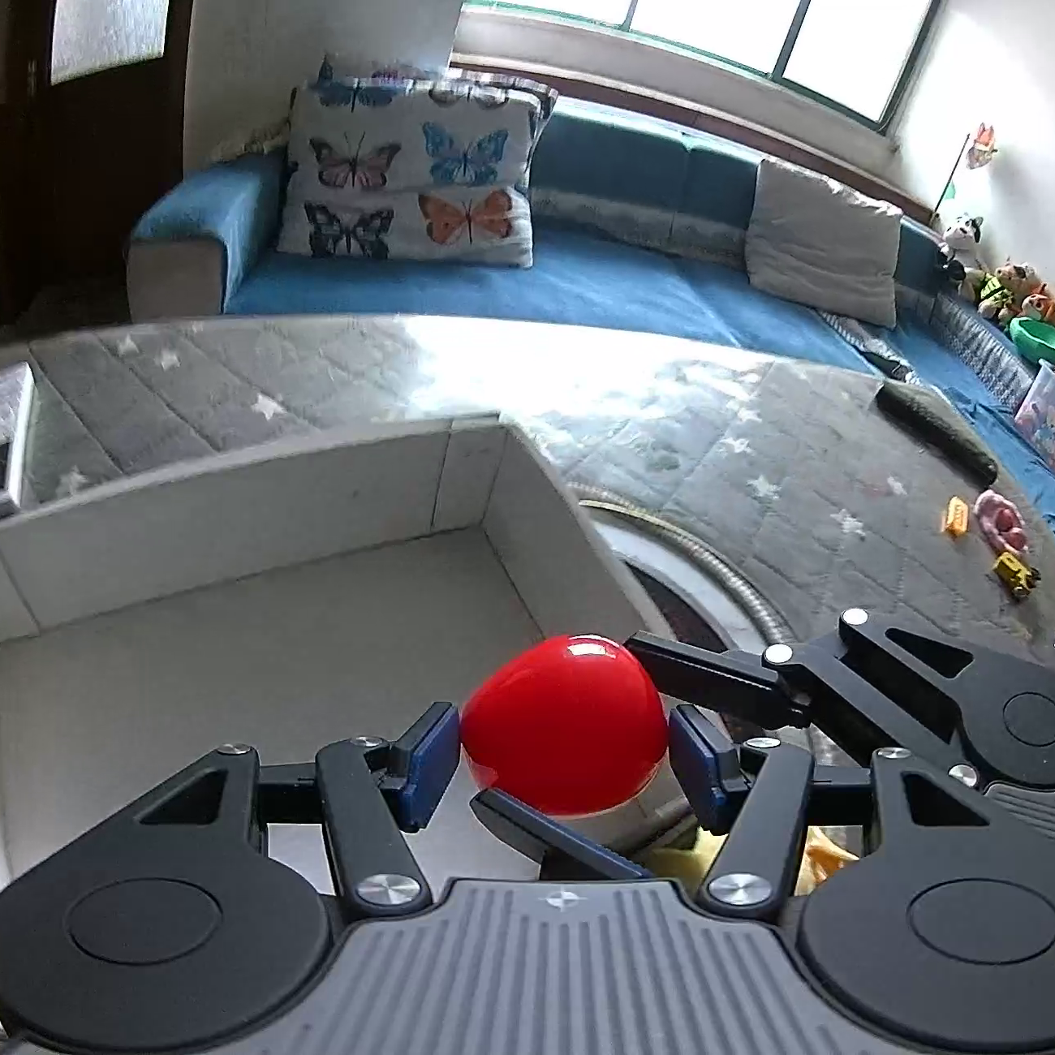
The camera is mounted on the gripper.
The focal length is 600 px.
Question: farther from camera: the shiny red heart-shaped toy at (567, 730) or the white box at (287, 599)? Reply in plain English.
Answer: Of the shiny red heart-shaped toy at (567, 730) and the white box at (287, 599), the one sitting further away is the white box.

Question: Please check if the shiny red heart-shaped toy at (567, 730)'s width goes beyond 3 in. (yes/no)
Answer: No.

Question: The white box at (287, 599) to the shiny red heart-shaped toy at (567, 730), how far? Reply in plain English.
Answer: The Euclidean distance from the white box at (287, 599) to the shiny red heart-shaped toy at (567, 730) measures 17.3 cm.

